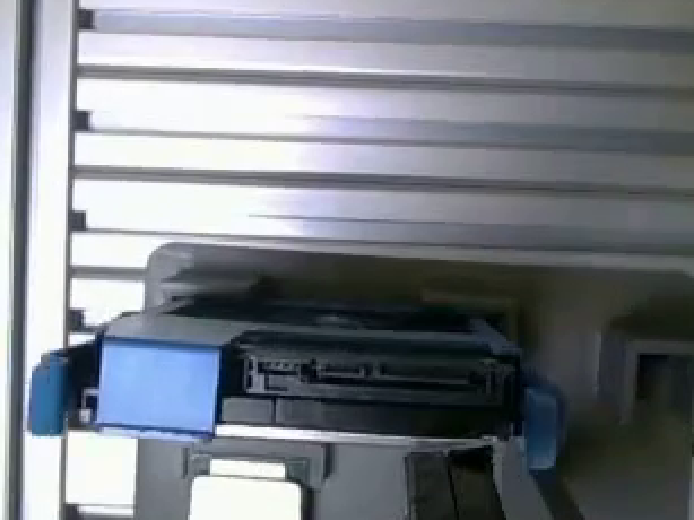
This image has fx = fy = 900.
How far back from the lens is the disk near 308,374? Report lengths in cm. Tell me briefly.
The disk near 308,374 appears at a camera distance of 20.2 cm.
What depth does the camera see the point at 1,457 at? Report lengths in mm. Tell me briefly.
The point at 1,457 lies at roughly 365 mm from the camera.
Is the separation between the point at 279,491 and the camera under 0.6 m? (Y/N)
Y.
